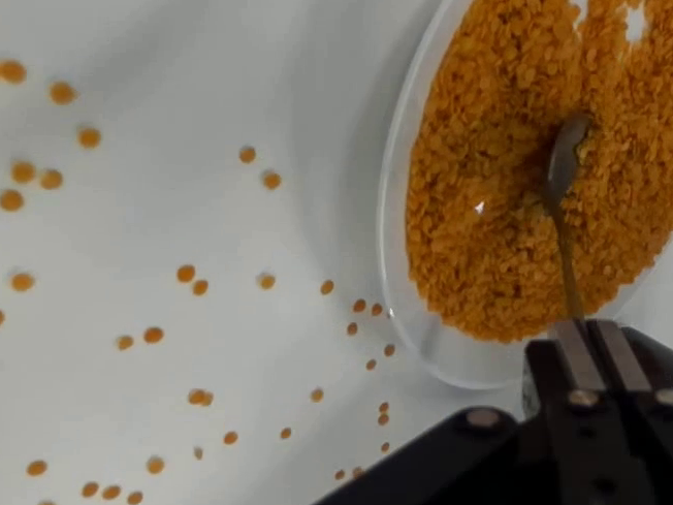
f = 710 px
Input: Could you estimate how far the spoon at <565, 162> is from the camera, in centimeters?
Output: It's about 23.5 centimeters away.
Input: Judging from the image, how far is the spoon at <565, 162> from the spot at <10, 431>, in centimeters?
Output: Around 18.0 centimeters, point to point.
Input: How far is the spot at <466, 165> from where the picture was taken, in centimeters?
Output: About 21.6 centimeters.
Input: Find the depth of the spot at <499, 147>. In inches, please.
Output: Somewhere near 8.6 inches.
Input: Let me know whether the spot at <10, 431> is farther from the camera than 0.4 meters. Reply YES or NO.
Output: NO.
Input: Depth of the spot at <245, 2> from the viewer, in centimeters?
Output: Looks like 16.6 centimeters.
